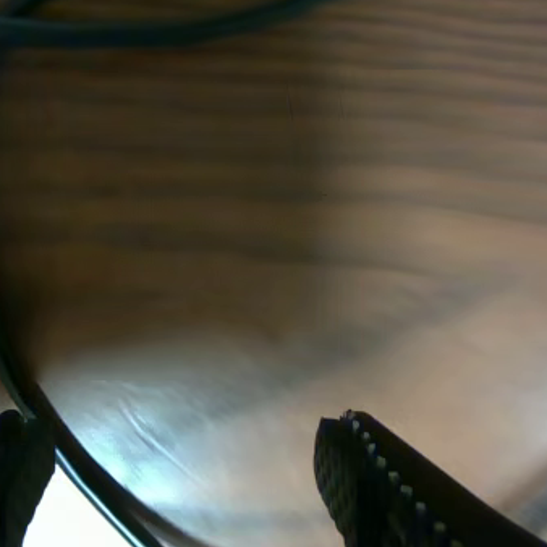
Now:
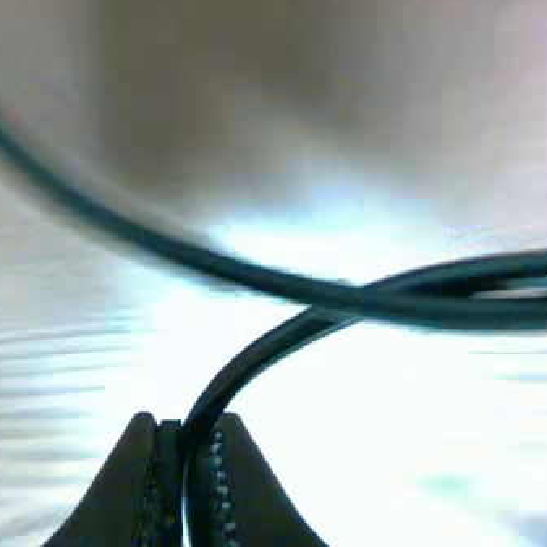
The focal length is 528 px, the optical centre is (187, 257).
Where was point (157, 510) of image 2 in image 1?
on the gripper
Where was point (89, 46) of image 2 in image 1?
out of view
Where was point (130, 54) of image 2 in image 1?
out of view
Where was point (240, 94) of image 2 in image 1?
out of view
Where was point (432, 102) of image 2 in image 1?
out of view
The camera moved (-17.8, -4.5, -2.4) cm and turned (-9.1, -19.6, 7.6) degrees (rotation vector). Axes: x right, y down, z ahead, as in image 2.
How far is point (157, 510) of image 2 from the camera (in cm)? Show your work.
In image 1: it moves with the camera, so can't triangulate
Depth by eye ≈ 7.6 cm
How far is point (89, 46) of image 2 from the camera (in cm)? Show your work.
In image 1: out of view, so can't triangulate
Depth by eye ≈ 12.5 cm
